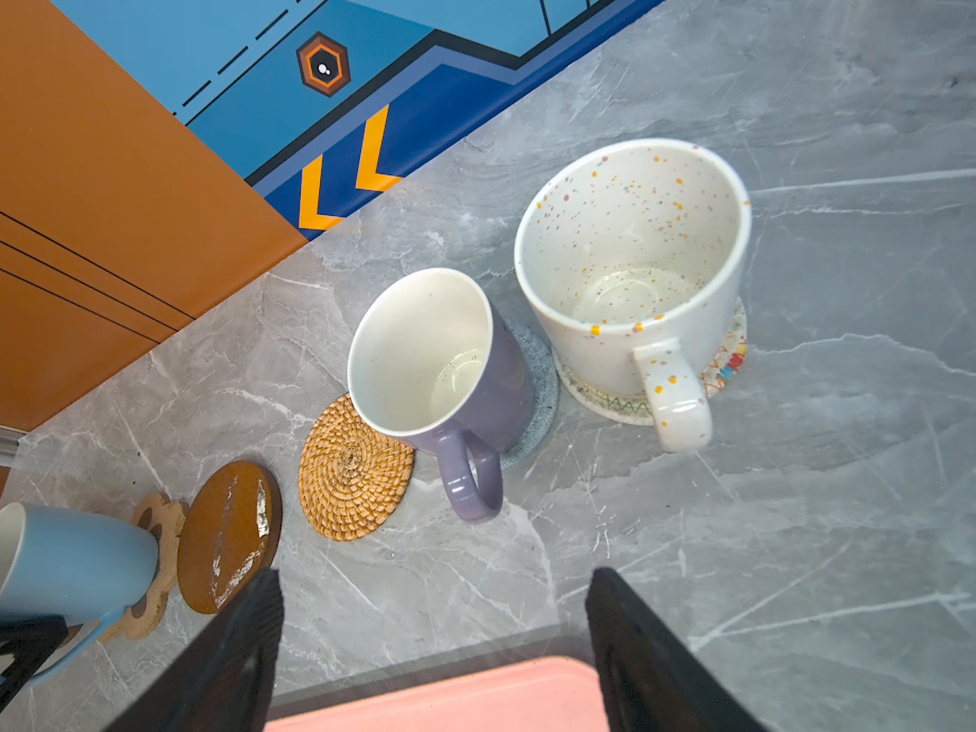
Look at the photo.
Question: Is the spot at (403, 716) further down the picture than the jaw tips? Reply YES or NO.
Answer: YES

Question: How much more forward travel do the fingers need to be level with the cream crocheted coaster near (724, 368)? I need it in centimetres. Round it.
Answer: 13 centimetres

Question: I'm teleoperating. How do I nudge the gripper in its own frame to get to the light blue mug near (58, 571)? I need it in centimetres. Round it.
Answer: left by 28 centimetres / down by 18 centimetres / forward by 14 centimetres

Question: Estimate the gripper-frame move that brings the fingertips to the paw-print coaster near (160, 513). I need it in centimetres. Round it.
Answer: left by 26 centimetres / down by 22 centimetres / forward by 23 centimetres

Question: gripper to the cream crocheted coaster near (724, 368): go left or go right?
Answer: right

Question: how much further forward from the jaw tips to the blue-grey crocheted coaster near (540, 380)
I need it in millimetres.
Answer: 167 millimetres

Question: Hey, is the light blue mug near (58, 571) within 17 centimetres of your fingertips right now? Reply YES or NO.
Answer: NO

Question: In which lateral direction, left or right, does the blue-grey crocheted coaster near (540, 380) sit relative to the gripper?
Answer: right

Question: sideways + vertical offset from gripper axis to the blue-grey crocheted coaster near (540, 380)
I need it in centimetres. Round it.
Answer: right by 7 centimetres / down by 5 centimetres

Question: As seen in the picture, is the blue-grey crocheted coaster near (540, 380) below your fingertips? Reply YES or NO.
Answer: NO

